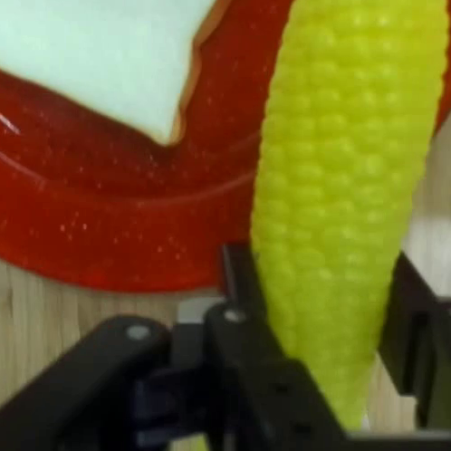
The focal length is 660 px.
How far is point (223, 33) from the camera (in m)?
0.248
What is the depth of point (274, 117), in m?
0.142
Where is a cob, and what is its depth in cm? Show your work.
Position in the image: (352, 83)
Endpoints: (260, 146), (416, 183)
Apparent size = √((416 − 260)² + (183 − 146)²) = 160 px
Physical size ≈ 3.4 cm
Depth = focal length × physical size ÷ apparent size = 660 × 3.4 ÷ 160 = 14.0 cm
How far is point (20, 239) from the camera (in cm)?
27.6
